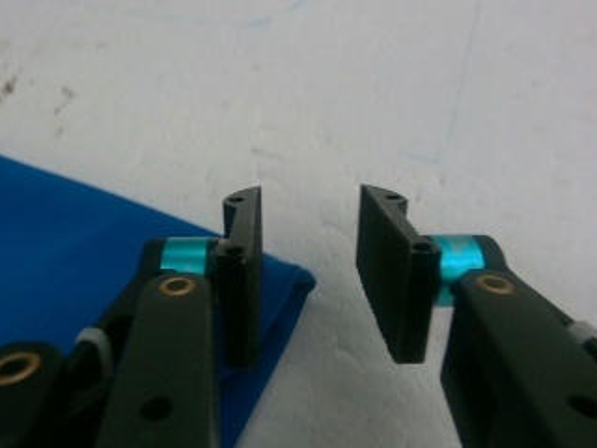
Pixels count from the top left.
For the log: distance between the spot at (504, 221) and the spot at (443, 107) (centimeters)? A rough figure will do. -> Estimated: 5 cm.
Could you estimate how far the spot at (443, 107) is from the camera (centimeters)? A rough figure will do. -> It's 15 cm away.
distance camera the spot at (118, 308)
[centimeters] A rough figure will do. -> 7 cm, roughly.
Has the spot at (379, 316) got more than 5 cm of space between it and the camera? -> yes
